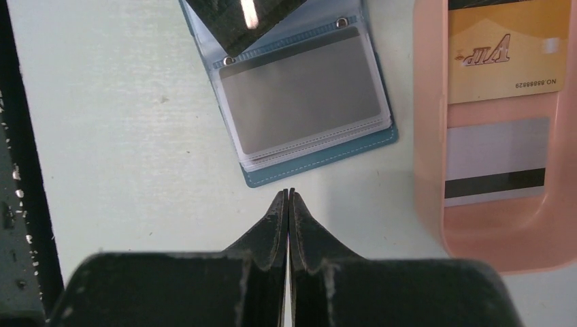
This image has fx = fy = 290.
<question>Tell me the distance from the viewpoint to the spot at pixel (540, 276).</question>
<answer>8.7 in.</answer>
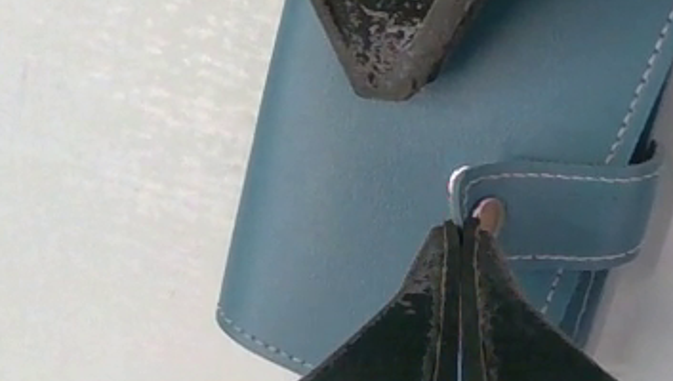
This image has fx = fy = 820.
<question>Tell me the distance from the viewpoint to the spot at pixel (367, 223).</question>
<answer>6.5 in.</answer>
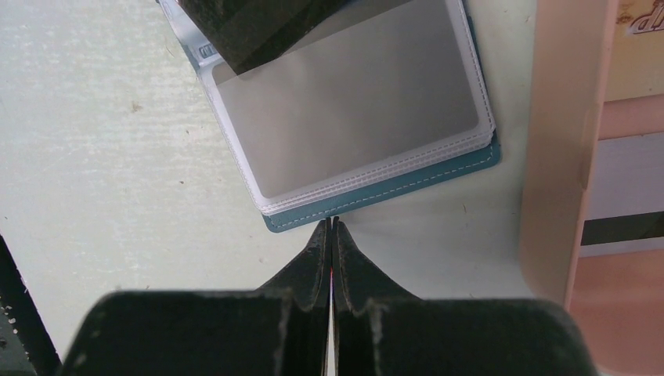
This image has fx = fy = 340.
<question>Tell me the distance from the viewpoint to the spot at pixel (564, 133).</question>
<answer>4.2 in.</answer>
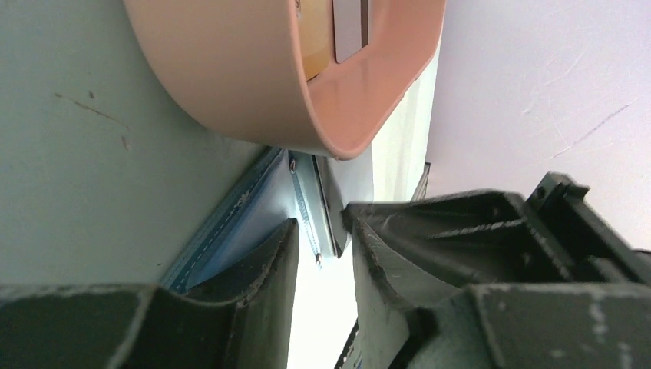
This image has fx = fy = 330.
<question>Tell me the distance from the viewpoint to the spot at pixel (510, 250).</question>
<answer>6.0 in.</answer>
